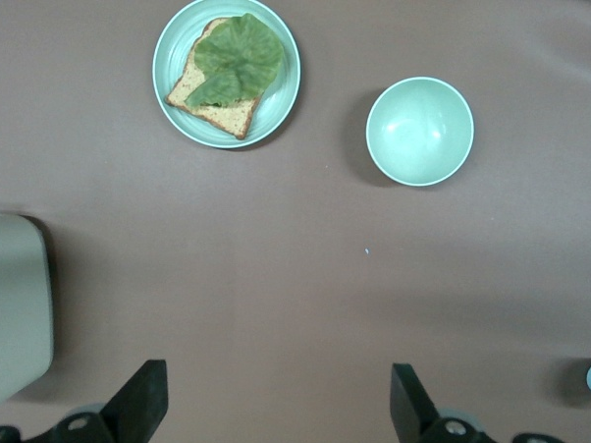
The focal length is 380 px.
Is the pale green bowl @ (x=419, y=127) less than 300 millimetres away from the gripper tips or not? nope
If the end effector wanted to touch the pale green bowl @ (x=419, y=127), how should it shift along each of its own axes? right by 166 millimetres / up by 183 millimetres / forward by 365 millimetres
